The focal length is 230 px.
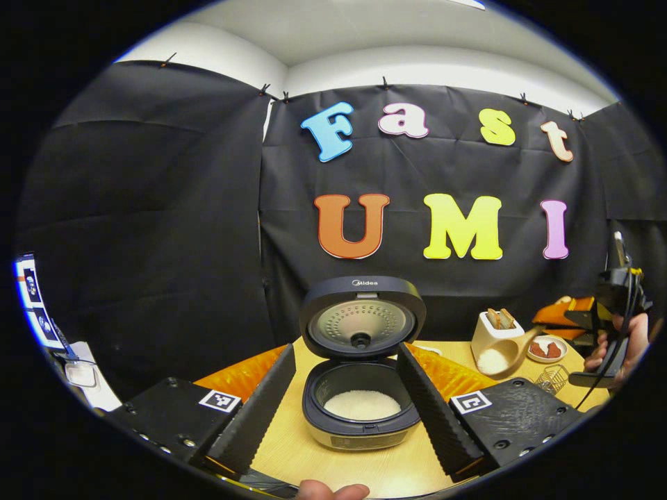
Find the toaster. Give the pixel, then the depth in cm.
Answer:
[493, 332], 44.6 cm

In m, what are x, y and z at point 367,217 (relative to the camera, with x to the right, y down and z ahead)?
(0.134, -0.148, 0.856)

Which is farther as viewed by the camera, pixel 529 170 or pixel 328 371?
pixel 529 170

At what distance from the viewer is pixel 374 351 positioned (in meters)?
0.402

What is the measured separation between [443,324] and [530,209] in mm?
663

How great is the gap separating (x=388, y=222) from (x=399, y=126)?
1.600ft

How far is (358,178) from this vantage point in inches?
33.70

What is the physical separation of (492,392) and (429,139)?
96.6 centimetres

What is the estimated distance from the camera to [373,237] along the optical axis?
33.65 inches

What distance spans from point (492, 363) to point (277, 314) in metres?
0.893

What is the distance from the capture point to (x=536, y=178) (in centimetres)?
58.5

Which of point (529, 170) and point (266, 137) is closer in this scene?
point (529, 170)

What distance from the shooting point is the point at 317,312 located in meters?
0.325

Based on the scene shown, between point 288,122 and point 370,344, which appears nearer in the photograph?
point 370,344

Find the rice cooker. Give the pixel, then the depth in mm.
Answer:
(361, 378), 413 mm

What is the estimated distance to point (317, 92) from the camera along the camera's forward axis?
2.768 ft

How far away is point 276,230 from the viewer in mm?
931

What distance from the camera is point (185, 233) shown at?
0.631 metres

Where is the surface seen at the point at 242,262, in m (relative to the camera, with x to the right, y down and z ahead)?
(-0.374, 0.054, 0.852)
